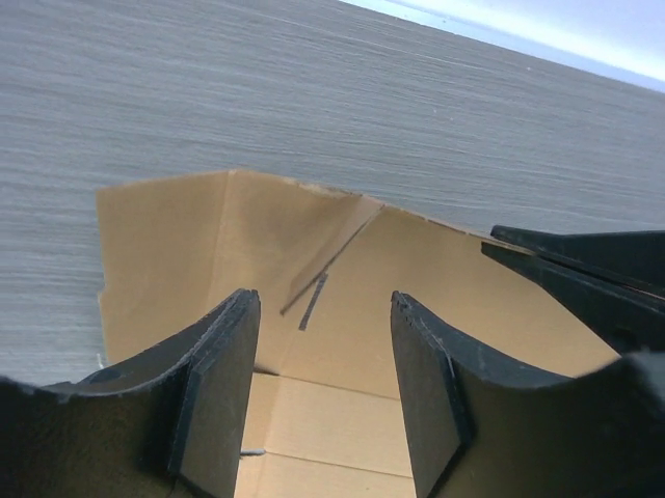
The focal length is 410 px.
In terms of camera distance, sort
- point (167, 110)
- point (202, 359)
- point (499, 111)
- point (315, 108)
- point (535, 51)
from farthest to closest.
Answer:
point (535, 51), point (499, 111), point (315, 108), point (167, 110), point (202, 359)

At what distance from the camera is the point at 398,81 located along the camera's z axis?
1.391ft

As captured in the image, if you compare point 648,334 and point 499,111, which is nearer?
point 648,334

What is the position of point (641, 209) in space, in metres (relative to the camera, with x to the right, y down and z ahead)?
(0.382, -0.052, 0.500)

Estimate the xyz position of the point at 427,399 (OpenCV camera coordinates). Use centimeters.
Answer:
(2.2, 3.5, 9.6)

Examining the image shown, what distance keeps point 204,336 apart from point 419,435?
0.198 ft

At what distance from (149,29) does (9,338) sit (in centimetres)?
27.2

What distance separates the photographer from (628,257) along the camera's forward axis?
0.424ft

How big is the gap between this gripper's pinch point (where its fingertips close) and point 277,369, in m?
0.191

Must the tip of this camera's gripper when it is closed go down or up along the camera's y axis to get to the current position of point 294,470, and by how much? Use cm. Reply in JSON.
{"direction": "down", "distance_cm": 15.1}

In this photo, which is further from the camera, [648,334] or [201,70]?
[201,70]

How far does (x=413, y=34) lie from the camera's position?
0.443m

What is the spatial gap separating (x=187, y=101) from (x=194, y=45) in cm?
5.7

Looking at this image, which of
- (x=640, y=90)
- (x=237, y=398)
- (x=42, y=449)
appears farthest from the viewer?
(x=640, y=90)

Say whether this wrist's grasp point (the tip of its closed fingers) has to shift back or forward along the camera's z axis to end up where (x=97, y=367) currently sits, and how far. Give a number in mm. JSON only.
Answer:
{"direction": "forward", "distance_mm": 138}

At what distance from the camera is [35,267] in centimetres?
28.9

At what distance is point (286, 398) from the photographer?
32.3 centimetres

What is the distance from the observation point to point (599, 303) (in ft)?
0.441

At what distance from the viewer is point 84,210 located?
0.307 metres

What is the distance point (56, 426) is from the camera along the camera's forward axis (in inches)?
1.74

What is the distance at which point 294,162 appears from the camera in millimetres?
368

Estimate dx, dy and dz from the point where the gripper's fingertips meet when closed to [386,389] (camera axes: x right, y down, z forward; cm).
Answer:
(4.8, 9.8, 19.3)

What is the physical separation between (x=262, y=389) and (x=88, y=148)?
0.764ft

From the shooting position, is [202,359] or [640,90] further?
[640,90]

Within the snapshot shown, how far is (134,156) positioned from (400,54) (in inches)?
11.32

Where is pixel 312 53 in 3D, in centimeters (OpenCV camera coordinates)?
(-2.1, -19.5, 39.9)

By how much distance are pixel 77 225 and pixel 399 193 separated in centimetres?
27.5
